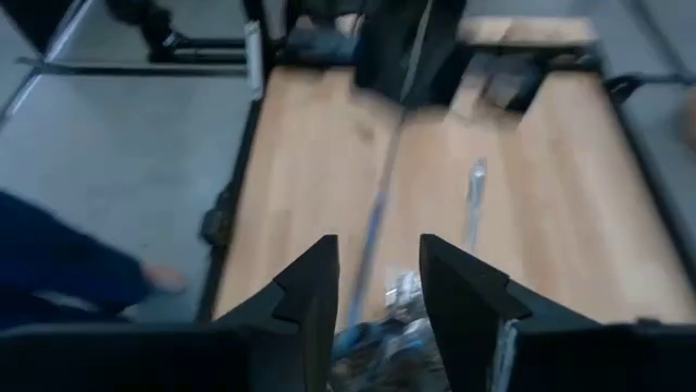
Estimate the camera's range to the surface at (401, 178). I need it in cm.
64.0cm.
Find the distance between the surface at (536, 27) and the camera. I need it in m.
0.838m.
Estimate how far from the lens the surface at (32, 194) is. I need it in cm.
168.0cm.
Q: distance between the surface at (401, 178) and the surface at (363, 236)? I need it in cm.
13.5cm.
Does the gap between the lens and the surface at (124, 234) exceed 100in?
No.
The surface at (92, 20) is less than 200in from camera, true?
Yes.
